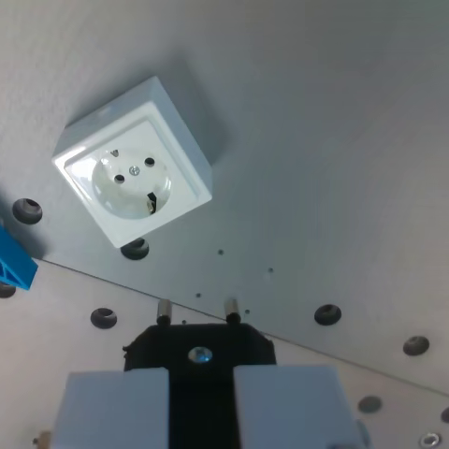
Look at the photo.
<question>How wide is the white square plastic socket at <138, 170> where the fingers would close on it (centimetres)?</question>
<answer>6.9 cm.</answer>
